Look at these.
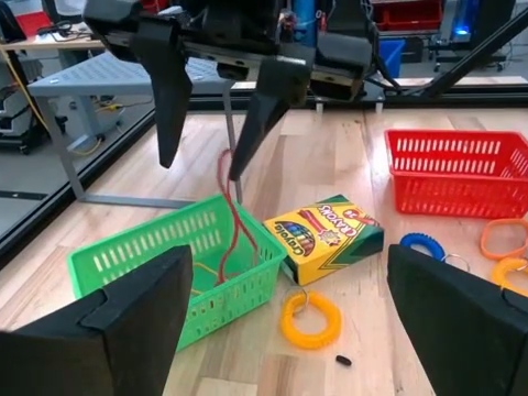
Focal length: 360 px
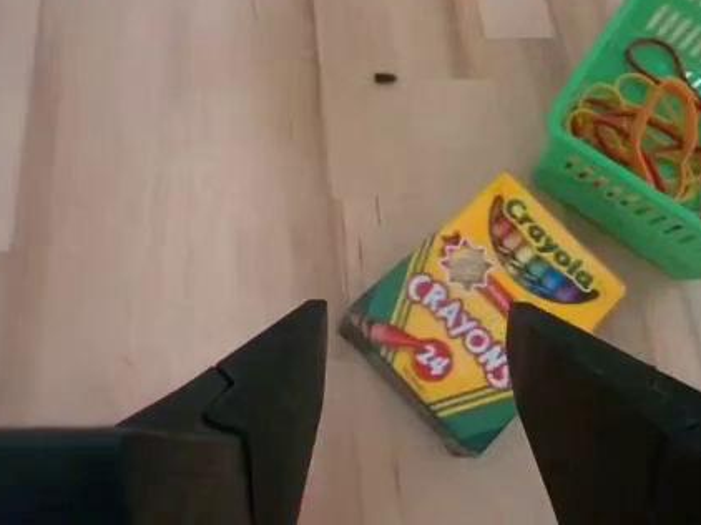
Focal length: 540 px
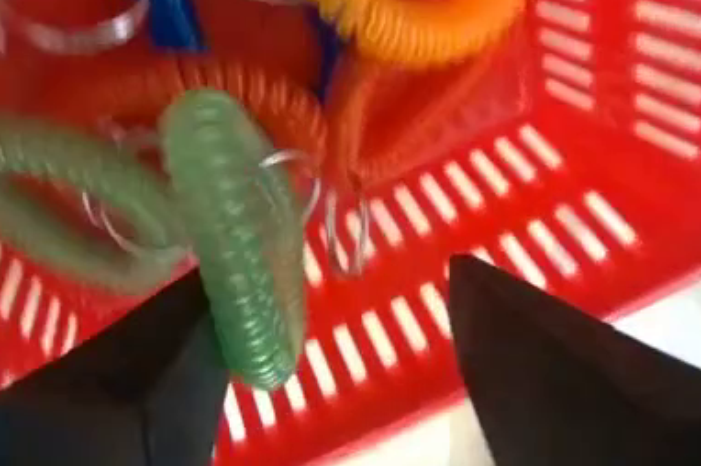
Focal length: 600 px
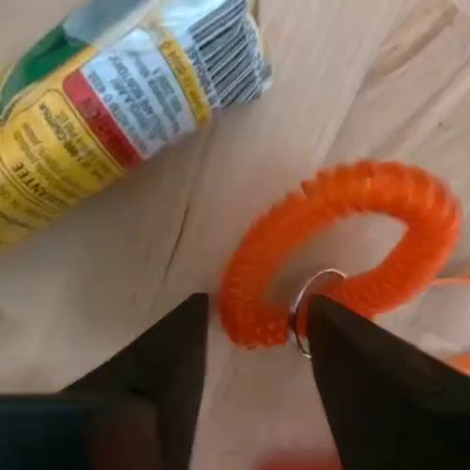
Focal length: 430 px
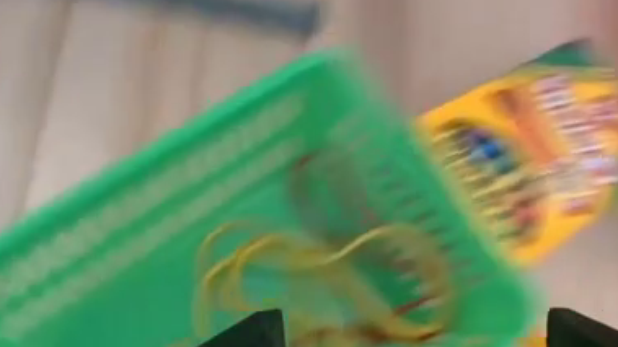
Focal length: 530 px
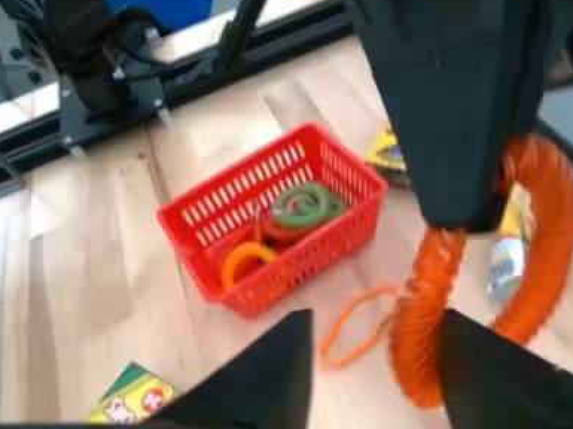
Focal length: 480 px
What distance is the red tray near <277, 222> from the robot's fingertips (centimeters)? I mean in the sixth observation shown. About 28.5 cm straight-line.
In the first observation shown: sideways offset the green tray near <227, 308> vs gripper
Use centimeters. About 3.6 cm to the left, I think.
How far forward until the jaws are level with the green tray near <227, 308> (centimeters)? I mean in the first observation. I'd say 13.5 cm.
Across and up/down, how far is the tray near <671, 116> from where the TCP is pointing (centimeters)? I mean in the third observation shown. Slide 6.0 cm to the right and 2.6 cm up.
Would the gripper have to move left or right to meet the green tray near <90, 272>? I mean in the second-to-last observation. I'd say left.
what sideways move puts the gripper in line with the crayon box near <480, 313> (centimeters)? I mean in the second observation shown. It comes to 3.0 cm to the right.
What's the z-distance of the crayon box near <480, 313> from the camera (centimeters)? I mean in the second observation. The crayon box near <480, 313> sits about 21.2 cm away.
